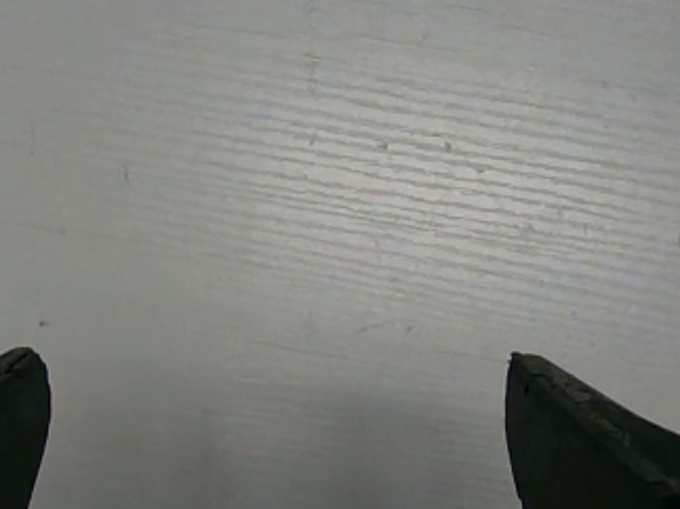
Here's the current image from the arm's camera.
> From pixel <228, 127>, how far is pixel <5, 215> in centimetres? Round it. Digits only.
7
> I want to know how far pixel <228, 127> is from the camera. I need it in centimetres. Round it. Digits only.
25
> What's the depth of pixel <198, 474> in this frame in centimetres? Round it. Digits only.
24
